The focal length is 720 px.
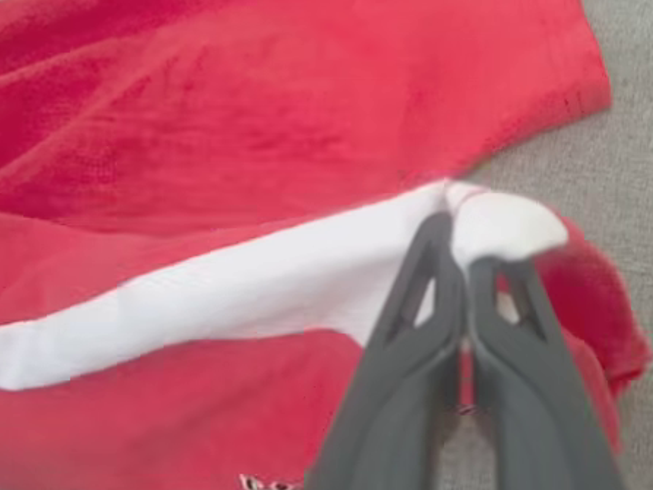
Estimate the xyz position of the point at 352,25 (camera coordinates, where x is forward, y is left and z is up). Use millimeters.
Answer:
(317, -12, 96)

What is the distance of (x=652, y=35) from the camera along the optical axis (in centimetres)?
27.5

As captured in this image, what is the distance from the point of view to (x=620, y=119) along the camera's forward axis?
260 mm

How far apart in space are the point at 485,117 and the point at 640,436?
131 mm

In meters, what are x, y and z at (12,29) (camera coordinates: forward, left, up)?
(0.358, 0.139, 0.098)

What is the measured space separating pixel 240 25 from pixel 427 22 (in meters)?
0.08

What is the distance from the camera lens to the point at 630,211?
0.789 ft

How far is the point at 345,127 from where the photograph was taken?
291 mm

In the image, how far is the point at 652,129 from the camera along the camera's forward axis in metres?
0.25

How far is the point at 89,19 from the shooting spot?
14.09 inches

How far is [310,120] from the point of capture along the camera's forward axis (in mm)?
298

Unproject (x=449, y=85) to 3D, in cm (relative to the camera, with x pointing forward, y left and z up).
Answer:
(28.7, -5.0, 6.5)

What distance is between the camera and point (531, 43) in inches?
11.13

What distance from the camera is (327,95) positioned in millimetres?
300
